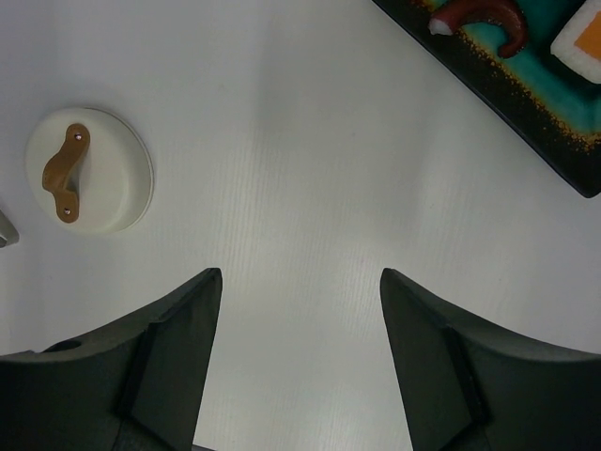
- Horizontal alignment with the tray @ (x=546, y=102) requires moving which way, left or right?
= right
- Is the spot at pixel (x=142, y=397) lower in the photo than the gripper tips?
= yes
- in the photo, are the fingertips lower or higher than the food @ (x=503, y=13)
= lower
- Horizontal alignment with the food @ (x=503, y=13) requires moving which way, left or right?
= right
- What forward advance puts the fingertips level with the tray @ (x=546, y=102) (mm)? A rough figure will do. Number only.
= 130
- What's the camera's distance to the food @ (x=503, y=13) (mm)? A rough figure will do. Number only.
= 218
